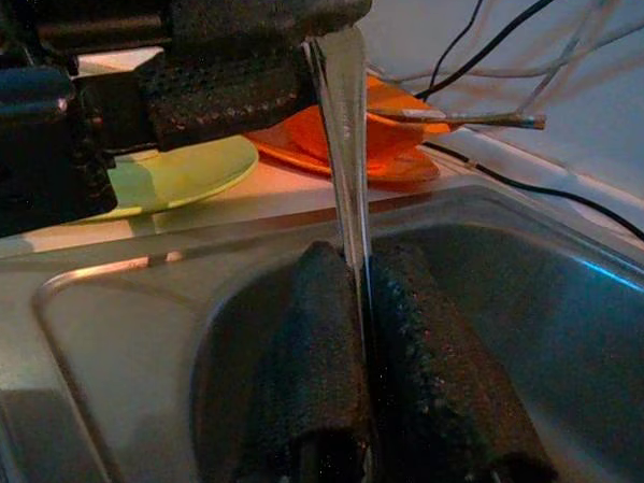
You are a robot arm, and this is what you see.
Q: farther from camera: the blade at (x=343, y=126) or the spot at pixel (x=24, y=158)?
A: the blade at (x=343, y=126)
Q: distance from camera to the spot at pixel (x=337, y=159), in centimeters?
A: around 11 cm
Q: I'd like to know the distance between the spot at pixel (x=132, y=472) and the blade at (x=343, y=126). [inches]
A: around 4 in
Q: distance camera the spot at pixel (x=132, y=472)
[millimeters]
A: around 122 mm
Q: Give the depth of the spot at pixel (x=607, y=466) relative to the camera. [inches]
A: around 14 in
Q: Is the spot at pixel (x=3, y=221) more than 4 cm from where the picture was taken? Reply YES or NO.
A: YES
